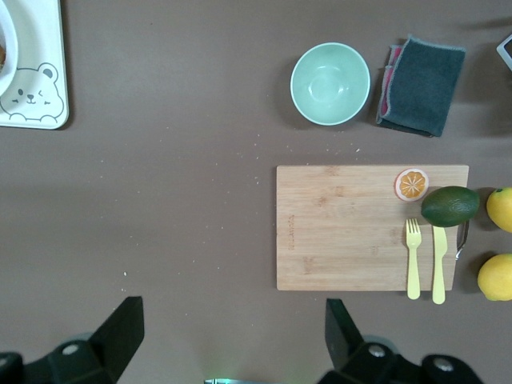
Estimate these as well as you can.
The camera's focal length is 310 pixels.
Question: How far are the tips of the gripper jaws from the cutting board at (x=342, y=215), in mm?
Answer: About 420 mm.

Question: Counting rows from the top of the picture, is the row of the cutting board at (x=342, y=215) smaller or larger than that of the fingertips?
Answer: Smaller.

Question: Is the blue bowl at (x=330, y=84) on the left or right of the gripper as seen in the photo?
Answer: Right.

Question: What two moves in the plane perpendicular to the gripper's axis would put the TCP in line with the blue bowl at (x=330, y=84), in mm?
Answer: Right by 132 mm, up by 197 mm.

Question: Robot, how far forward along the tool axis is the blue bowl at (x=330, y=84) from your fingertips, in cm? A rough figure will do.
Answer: About 36 cm.

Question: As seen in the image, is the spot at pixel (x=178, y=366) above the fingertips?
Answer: No.

